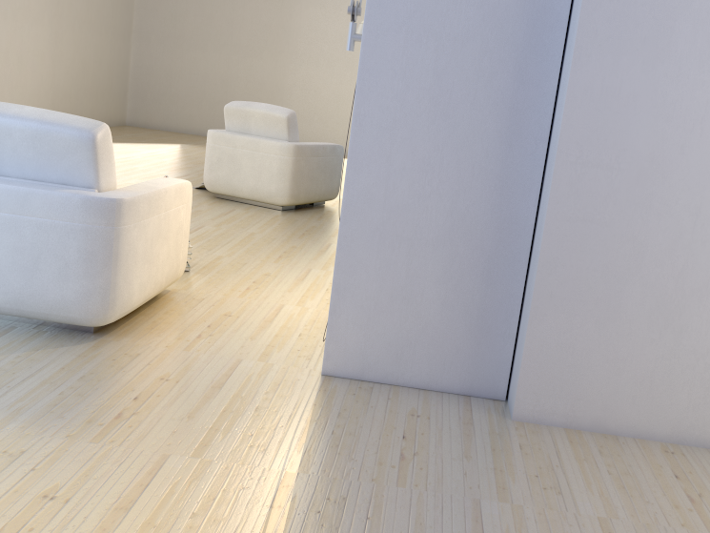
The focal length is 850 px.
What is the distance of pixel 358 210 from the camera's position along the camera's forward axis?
3.14 metres

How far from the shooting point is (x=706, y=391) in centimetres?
294

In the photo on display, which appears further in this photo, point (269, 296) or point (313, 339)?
point (269, 296)

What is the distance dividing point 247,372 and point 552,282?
1.18m

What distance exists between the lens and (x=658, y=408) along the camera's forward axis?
298cm

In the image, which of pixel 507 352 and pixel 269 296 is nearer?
pixel 507 352

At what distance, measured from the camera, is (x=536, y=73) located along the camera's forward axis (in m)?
2.98

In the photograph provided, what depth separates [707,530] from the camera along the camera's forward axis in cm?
237

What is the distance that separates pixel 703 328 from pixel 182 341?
201 cm

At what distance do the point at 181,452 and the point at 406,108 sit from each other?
4.66 feet

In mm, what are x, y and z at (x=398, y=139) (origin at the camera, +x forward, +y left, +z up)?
(3072, -160, 462)

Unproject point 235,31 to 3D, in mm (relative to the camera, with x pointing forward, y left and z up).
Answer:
(13309, 1859, 3670)

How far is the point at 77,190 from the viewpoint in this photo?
10.8ft

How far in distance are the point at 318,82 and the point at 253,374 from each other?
34.9ft

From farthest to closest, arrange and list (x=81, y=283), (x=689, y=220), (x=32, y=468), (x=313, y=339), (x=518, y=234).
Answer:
(x=313, y=339), (x=81, y=283), (x=518, y=234), (x=689, y=220), (x=32, y=468)

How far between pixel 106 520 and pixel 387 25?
6.14 ft

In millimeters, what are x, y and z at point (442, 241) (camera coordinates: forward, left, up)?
(3130, -326, 92)

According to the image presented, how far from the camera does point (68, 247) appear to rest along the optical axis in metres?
3.27

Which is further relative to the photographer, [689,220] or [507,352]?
[507,352]

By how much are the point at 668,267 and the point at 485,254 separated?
25.6 inches

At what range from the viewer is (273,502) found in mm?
2259

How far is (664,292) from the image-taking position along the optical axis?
9.48 ft

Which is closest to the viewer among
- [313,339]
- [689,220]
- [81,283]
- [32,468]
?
[32,468]
